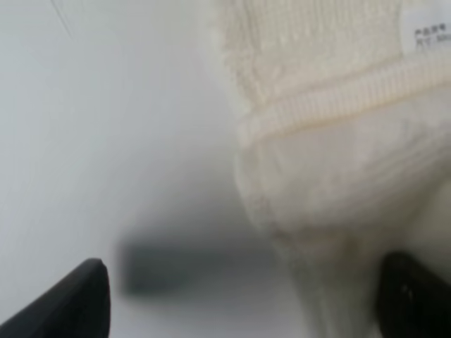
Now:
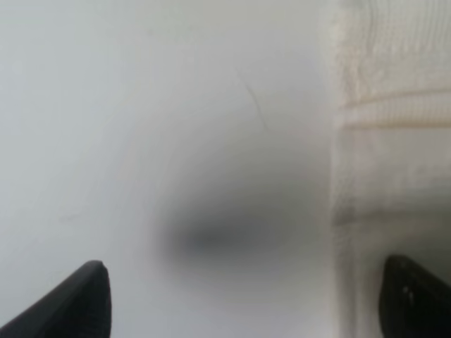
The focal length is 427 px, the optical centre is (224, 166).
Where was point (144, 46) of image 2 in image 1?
out of view
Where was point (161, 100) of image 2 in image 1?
out of view
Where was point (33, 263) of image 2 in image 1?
out of view
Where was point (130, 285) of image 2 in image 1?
out of view
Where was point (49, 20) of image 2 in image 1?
out of view
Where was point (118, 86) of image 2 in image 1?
out of view
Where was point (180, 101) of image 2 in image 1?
out of view
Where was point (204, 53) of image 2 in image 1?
out of view
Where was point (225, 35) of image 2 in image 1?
out of view
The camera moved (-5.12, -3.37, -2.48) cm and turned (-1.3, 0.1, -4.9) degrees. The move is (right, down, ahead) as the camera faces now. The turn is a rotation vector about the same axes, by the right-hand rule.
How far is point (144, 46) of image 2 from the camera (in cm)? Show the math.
In image 1: out of view, so can't triangulate
Depth ≈ 11.7 cm
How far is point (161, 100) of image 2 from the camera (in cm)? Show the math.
In image 1: out of view, so can't triangulate
Depth ≈ 12.2 cm
